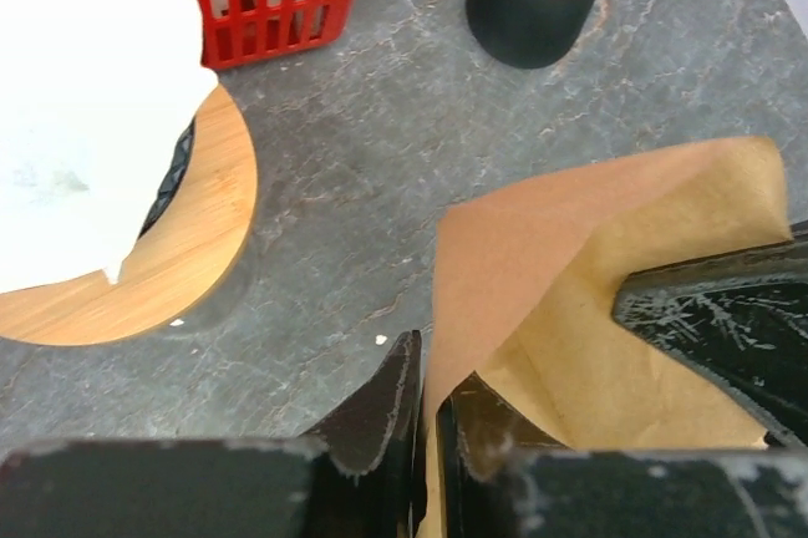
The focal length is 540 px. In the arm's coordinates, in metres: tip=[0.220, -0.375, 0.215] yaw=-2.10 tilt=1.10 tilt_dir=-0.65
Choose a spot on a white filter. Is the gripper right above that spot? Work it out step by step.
White filter: pixel (57, 84)
Going straight down, the gripper lands at: (428, 346)
Offset right in the image: about -0.092 m
Offset up in the image: about 0.056 m
Image right, in the arm's axes = (cos(yaw), sin(yaw)) = (cos(-2.10), sin(-2.10)) = (-0.505, -0.863)
Image up, in the arm's axes = (-sin(yaw), cos(yaw)) = (0.863, -0.505)
Move = offset right * image right + offset up * image up = -0.092 * (-0.505, -0.863) + 0.056 * (0.863, -0.505) = (0.095, 0.051) m
Goal = tip + move = (0.220, -0.375) + (0.095, 0.051) = (0.315, -0.324) m
Distance to move = sqrt(0.095^2 + 0.051^2) = 0.108 m
Lined up (within 0.02 m)? 0.108 >= 0.02, so no
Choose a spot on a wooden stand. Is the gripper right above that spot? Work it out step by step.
Wooden stand: pixel (82, 311)
Going straight down, the gripper lands at: (428, 346)
Offset right in the image: about -0.108 m
Offset up in the image: about 0.014 m
Image right, in the arm's axes = (cos(yaw), sin(yaw)) = (cos(-2.10), sin(-2.10)) = (-0.505, -0.863)
Image up, in the arm's axes = (-sin(yaw), cos(yaw)) = (0.863, -0.505)
Move = offset right * image right + offset up * image up = -0.108 * (-0.505, -0.863) + 0.014 * (0.863, -0.505) = (0.067, 0.086) m
Goal = tip + move = (0.220, -0.375) + (0.067, 0.086) = (0.287, -0.289) m
Distance to move = sqrt(0.067^2 + 0.086^2) = 0.109 m
Lined up (within 0.02 m)? 0.109 >= 0.02, so no
